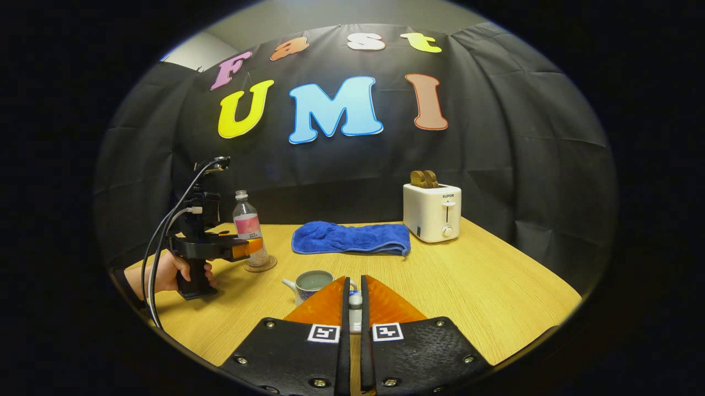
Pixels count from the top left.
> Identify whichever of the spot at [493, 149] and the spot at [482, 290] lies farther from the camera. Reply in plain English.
The spot at [493, 149] lies farther out.
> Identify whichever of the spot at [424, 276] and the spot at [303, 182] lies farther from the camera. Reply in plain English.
The spot at [303, 182] lies farther out.
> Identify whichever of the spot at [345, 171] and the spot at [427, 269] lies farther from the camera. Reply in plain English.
The spot at [345, 171] lies farther out.
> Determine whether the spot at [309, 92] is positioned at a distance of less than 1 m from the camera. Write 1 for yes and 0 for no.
1
